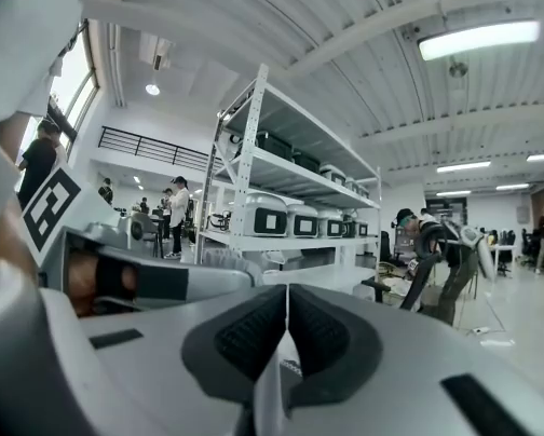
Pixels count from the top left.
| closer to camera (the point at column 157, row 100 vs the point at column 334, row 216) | the point at column 334, row 216 |
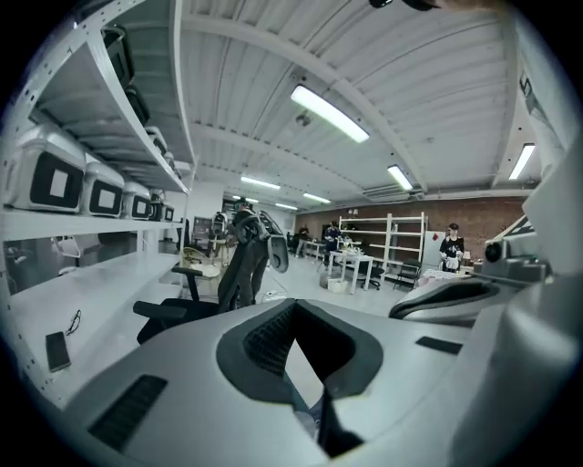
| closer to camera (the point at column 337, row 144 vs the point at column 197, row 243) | the point at column 337, row 144 |
